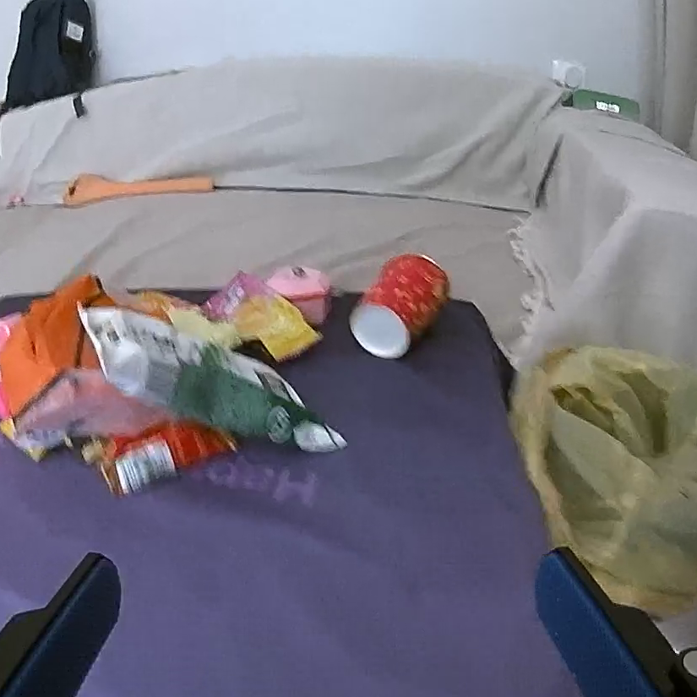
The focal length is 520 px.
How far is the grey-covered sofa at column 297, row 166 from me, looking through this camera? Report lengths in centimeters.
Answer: approx. 100.2 cm
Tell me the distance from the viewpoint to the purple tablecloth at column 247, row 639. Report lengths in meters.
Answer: approx. 0.225 m
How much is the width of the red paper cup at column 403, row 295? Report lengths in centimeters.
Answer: approx. 5.9 cm
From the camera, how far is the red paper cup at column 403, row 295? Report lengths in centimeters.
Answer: approx. 41.6 cm
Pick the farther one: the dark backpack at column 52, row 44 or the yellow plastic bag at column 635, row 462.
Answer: the dark backpack
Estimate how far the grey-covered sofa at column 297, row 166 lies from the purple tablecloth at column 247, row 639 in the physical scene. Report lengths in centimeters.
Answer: approx. 100.2 cm
